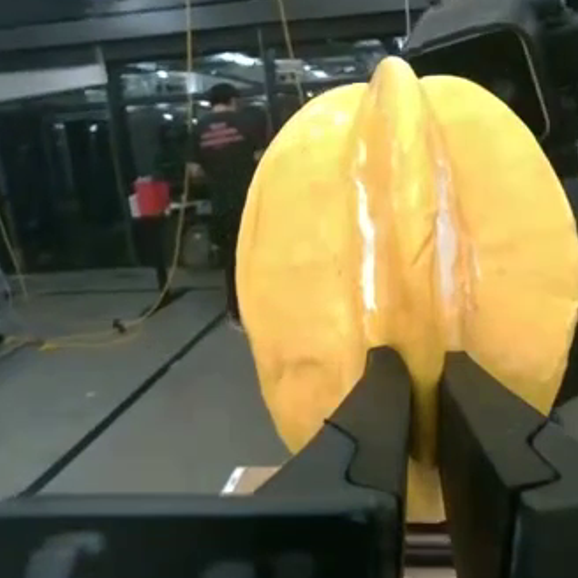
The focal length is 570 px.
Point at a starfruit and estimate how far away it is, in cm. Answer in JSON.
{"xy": [411, 249], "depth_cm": 10.3}
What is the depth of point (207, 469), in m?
2.308
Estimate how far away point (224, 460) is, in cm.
235.5
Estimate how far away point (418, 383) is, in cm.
9.5
